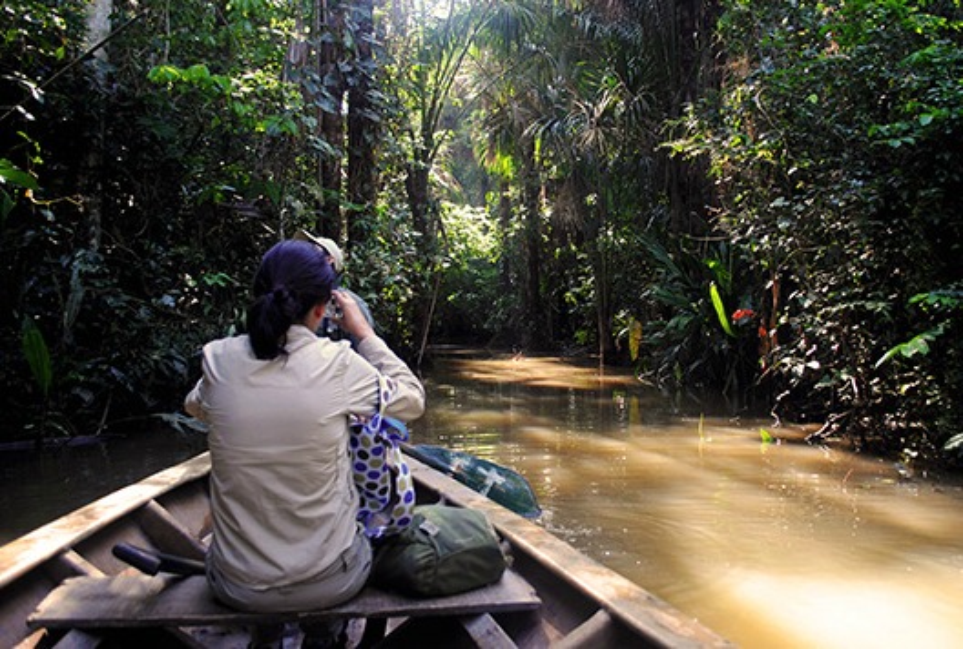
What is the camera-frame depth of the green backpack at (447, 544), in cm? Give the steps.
Opposite edges: (373, 555), (507, 555)
True size across the line of sight ≈ 38.8 cm
Size in the image = 507 − 373 = 134 px
Focal length ≈ 810 px
Distance from the camera = focal length × true size ÷ size in the image = 810 × 38.8 ÷ 134 = 234.5 cm
